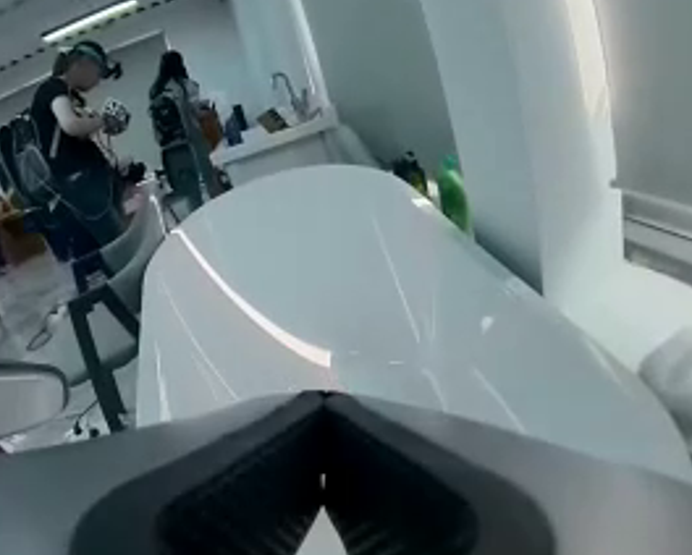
the surface at (17, 51) z-depth	2944mm
camera proximity the surface at (355, 260) vs the surface at (562, 299)	The surface at (562, 299)
lens-to-surface at (551, 27) distance	452mm
the surface at (318, 124) depth	1360mm
